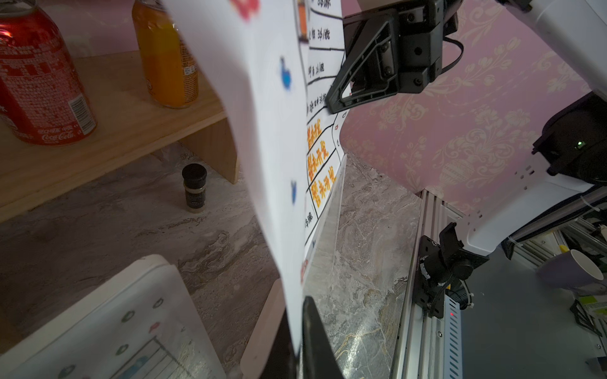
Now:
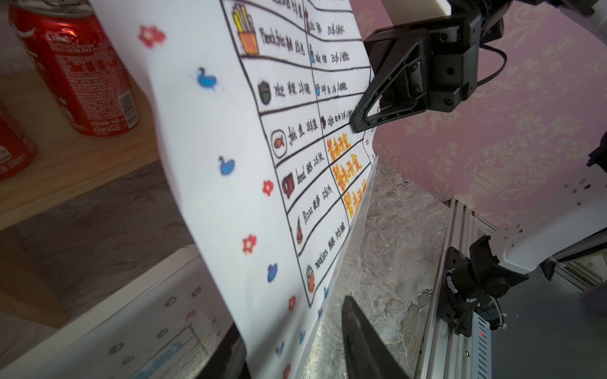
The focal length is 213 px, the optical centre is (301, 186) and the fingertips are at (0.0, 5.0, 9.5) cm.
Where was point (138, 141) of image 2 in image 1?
[96, 147]
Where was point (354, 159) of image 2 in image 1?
[322, 146]
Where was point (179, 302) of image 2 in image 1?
[138, 316]
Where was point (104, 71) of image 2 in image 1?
[49, 74]
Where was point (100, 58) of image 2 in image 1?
[42, 61]
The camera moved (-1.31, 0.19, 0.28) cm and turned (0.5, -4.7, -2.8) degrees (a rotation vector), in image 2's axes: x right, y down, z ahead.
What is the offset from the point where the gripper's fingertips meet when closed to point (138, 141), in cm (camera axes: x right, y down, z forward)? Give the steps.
Match in image 1: (96, 147)
Lens distortion: small
Without the rotation = (96, 147) rotated by (-0.5, 4.7, 2.8) degrees = (129, 143)
Shift in x = 129 − 138 = -9 px, too small to triangulate
Depth by eye ≈ 25.2 cm
Right of the camera ≈ -19.3 cm
Down from the camera ≈ -5.0 cm
From the fingertips = (right, down, depth) − fingertips = (-19.3, -5.0, 25.2) − (0.0, 5.0, 9.5) = (-19.3, -10.0, 15.7) cm
Would closing now pinch that exact spot? no
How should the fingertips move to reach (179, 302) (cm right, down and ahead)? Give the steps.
Match in image 1: (138, 316)
Lens distortion: small
Without the rotation = (138, 316) rotated by (-0.5, 4.7, 2.8) degrees = (158, 304)
Shift in x = 158 − 179 = -21 px
Pixels from centre = 158 − 301 = -143 px
Depth = (focal length × move right − pixels from centre × move ahead) / shift = (213 × (-1.31) − (-143) × 0.28) / (-21) = (-279.03 − (-40.04)) / (-21) = -238.99 / (-21) = 11.4 cm
Right of the camera ≈ -6.5 cm
Down from the camera ≈ 5.9 cm
From the fingertips = (right, down, depth) − fingertips = (-6.5, 5.9, 11.4) − (0.0, 5.0, 9.5) = (-6.5, 0.9, 1.9) cm
Would closing now pinch that exact spot? no
